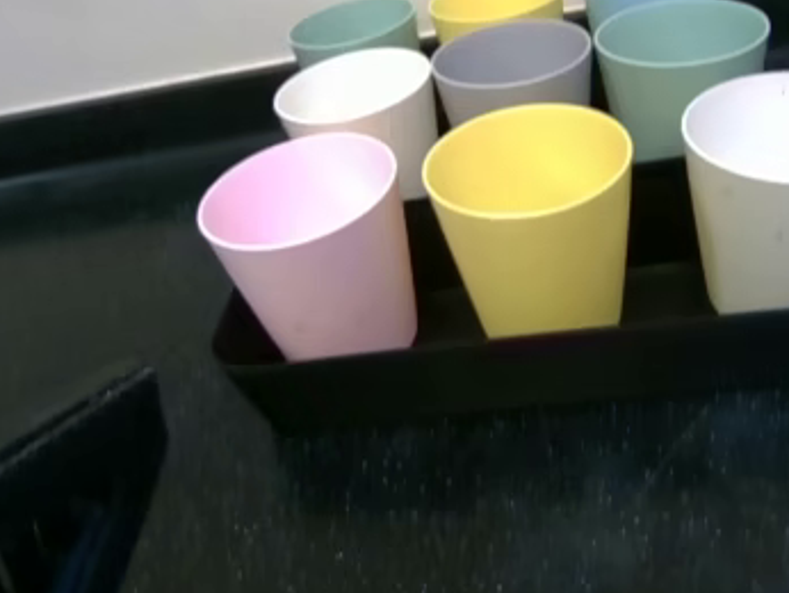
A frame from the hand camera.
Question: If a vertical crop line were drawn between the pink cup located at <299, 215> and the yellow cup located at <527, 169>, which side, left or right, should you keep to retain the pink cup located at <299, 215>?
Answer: left

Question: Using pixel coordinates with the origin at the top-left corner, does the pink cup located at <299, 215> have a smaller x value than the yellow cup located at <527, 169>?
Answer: yes

